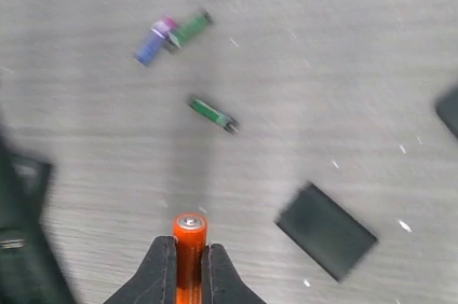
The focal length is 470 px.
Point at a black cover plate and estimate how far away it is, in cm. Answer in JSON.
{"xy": [326, 231], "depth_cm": 32.4}
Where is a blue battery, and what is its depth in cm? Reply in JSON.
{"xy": [151, 45], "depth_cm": 37.9}
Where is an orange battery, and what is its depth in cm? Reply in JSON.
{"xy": [189, 265], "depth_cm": 11.9}
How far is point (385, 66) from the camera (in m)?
0.319
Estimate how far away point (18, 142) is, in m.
0.436
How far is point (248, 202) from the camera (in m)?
0.351
